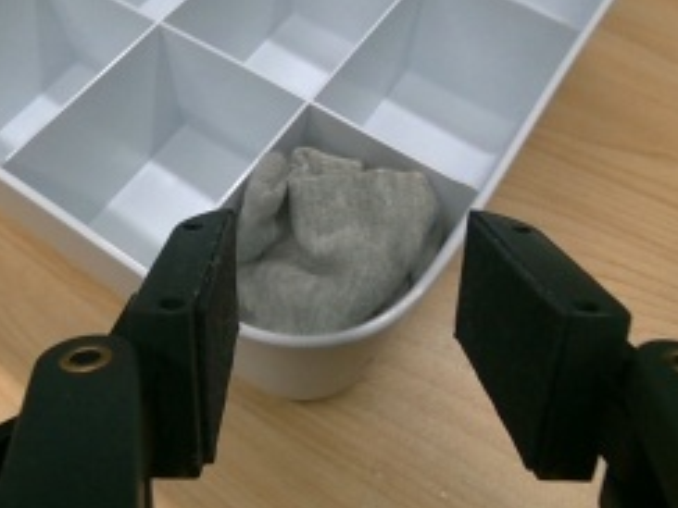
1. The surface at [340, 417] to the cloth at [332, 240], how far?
2.4 in
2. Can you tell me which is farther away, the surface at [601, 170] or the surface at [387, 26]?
The surface at [601, 170]
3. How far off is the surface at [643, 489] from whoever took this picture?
2.7 in
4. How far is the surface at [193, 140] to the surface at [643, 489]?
8.3 in
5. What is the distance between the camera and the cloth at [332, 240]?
6.9 in
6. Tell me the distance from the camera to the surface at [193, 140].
9.5 in
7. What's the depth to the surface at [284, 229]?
7.3 in
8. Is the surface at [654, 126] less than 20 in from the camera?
Yes
